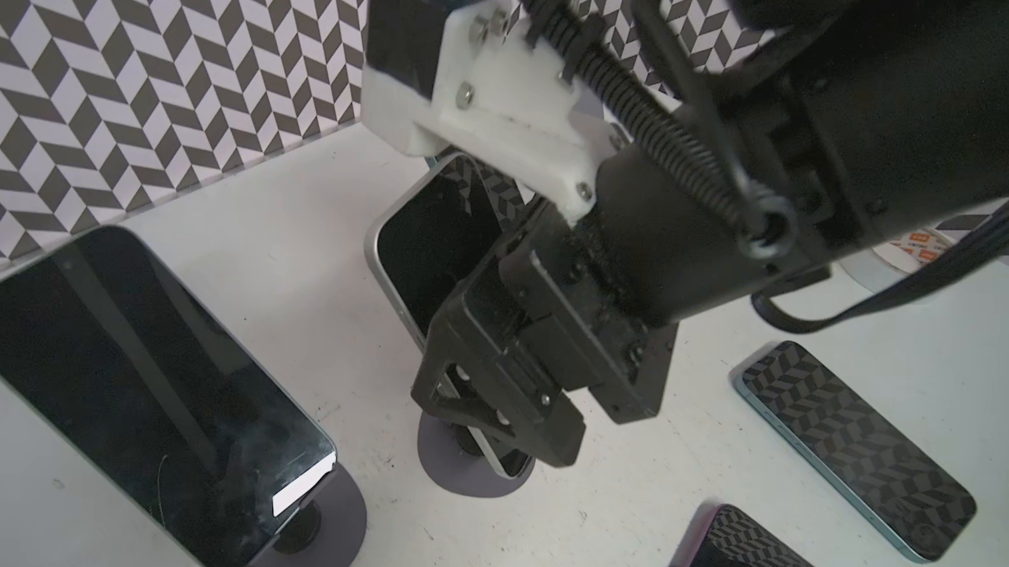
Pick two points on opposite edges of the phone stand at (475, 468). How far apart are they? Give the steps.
Real size: about 7.2 cm
Edge pixels: (417, 440), (517, 488)
Size in pixels = sqrt((517 - 417)^2 + (488 - 440)^2) = 111 px
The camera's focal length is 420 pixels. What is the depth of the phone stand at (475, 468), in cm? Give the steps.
Distance = focal length * real size / size in pixels = 420 * 7.2 / 111 = 27.2 cm
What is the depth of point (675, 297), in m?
0.130
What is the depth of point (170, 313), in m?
0.196
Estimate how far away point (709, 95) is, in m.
0.096
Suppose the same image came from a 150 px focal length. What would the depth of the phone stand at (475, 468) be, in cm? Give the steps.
Distance = focal length * real size / size in pixels = 150 * 7.2 / 111 = 9.7 cm
